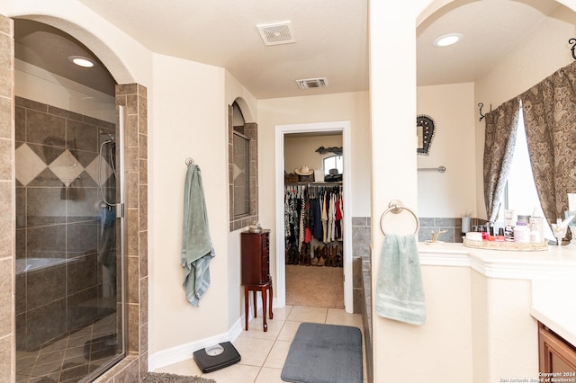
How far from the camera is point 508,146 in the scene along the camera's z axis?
2.29 metres

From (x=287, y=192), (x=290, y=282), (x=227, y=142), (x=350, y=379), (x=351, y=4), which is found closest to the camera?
(x=351, y=4)

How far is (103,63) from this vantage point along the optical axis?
2.05m

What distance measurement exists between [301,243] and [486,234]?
3.83 m

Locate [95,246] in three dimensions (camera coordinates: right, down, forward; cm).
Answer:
(-147, 42, 219)

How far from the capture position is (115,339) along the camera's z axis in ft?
6.91

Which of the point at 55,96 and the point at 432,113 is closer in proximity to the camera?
the point at 55,96

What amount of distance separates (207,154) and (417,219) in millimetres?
1794

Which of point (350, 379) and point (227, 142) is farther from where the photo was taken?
point (227, 142)

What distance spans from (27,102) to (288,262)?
169 inches

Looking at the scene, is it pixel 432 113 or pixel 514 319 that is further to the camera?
pixel 432 113

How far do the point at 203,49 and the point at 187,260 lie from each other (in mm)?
1680

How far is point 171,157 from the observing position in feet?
7.79

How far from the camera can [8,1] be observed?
1.31 m

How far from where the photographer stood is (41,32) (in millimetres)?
1971

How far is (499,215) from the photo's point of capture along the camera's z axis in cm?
263

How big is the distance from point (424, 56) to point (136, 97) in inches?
93.8

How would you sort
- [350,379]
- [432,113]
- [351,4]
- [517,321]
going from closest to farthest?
[517,321]
[351,4]
[350,379]
[432,113]

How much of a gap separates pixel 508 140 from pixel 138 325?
319 centimetres

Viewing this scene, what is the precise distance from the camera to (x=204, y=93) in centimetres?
250

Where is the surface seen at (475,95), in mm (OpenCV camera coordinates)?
(1951, -996, 2979)

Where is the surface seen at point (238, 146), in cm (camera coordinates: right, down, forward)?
(-53, -49, 307)

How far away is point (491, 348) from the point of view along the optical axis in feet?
3.94
